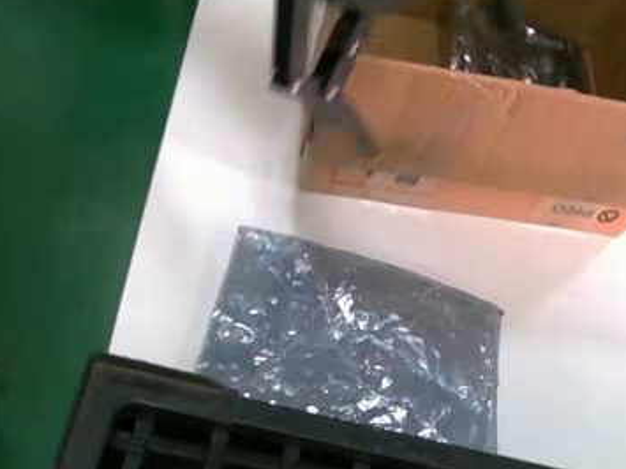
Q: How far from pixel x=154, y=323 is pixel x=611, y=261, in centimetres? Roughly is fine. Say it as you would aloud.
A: forty-one centimetres
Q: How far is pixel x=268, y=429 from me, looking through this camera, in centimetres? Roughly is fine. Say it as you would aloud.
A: thirty-six centimetres
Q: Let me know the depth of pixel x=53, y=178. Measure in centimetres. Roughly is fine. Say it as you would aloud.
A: one hundred thirty-nine centimetres
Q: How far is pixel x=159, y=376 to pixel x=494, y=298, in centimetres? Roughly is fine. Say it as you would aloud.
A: thirty-three centimetres
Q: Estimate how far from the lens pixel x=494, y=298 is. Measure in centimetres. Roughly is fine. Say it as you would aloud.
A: fifty-nine centimetres
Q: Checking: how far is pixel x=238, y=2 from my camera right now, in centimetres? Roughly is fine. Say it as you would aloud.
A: seventy-one centimetres
